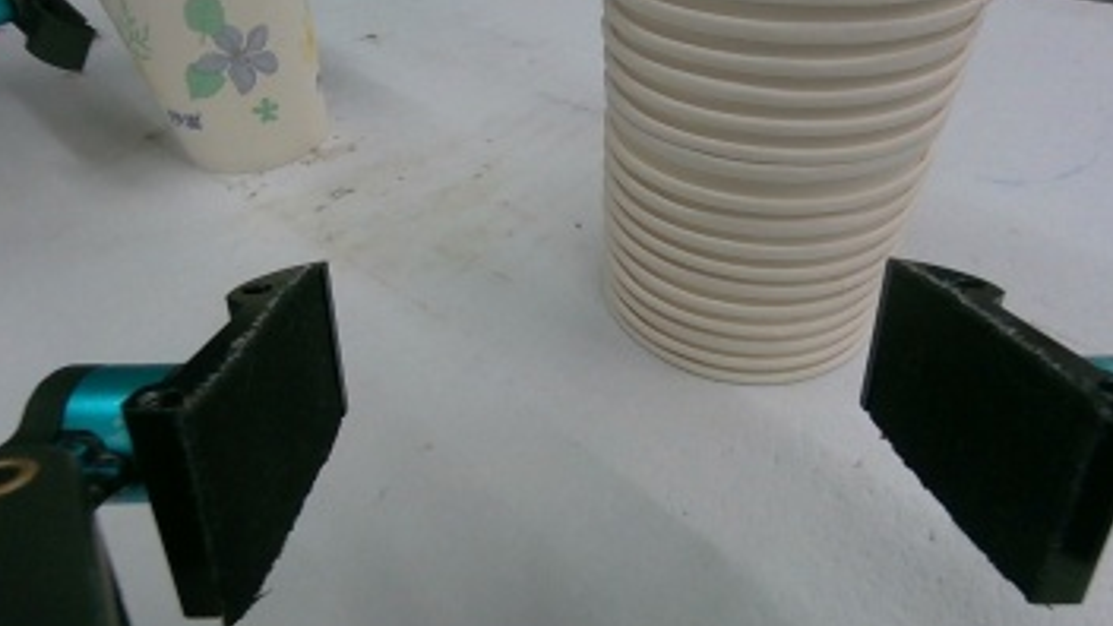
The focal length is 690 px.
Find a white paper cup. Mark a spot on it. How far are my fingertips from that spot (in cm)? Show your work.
Where the fingertips would meet: pixel (603, 377), depth ≈ 11.2 cm
White paper cup: pixel (213, 20), depth ≈ 20.7 cm
Forward = object depth - fingertip depth = 20.7 - 11.2 = 9.5 cm
Right of the fingertips ≈ -11.0 cm
Down from the fingertips ≈ -10.3 cm
Straight-line distance = √(forward² + right² + down²) = √(9.5² + (-11.0)² + (-10.3)²) = 17.8 cm
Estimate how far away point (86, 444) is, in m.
0.074
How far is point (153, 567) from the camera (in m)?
0.135
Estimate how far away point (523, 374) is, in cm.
16.9
